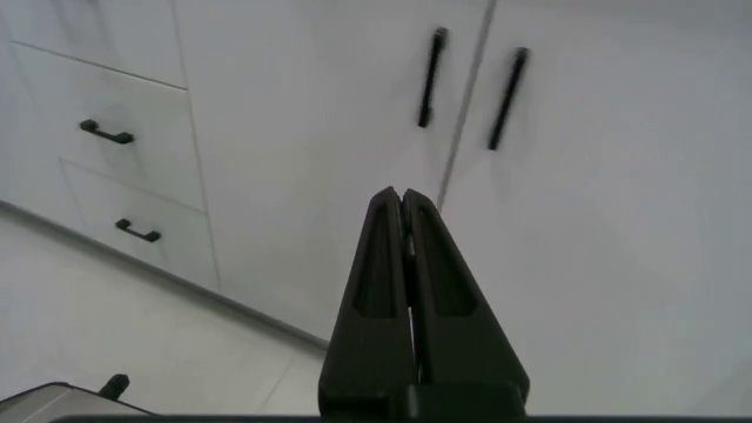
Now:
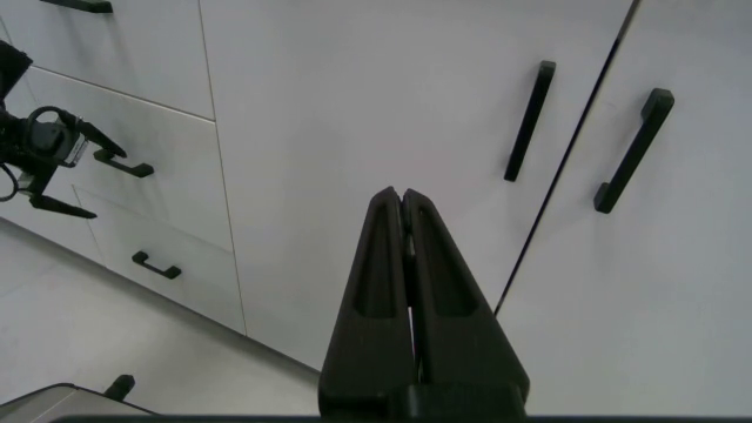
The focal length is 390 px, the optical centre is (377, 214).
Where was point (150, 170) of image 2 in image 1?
[131, 138]
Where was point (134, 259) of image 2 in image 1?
[117, 225]
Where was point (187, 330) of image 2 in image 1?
[167, 295]
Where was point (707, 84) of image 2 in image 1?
[553, 41]
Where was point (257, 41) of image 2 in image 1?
[219, 17]
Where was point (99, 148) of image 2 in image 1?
[85, 119]
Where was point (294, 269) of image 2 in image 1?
[259, 224]
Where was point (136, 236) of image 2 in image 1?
[118, 203]
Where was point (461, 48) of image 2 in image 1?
[379, 19]
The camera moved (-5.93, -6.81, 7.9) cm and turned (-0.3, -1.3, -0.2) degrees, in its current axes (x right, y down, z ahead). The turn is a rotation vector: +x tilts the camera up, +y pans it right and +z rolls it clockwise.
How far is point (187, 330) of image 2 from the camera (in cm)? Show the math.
In image 1: (167, 295)
Lens distortion: small
Corrected for the turn = (167, 295) rotated by (0.3, 1.3, 0.2) degrees = (178, 291)
Disparity in y = 291 - 330 = -39 px
Pixels from centre = 291 - 214 = 77 px
Depth = (focal length * move down - pixels from centre * move ahead) / disparity = (390 * (-6.81) - 77 * 7.9) / (-39) = (-2655.9 - 608.3) / (-39) = -3264.2 / (-39) = 83.7 cm
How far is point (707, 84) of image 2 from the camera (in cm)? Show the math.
In image 1: (553, 41)
Lens distortion: small
Corrected for the turn = (553, 41) rotated by (0.3, 1.3, 0.2) degrees = (565, 37)
Disparity in x = 565 - 707 = -142 px
Pixels from centre = 565 - 377 = 188 px
Depth = (focal length * move right - pixels from centre * move ahead) / disparity = (390 * (-5.93) - 188 * 7.9) / (-142) = (-2312.7 - 1485.2) / (-142) = -3797.9 / (-142) = 26.7 cm
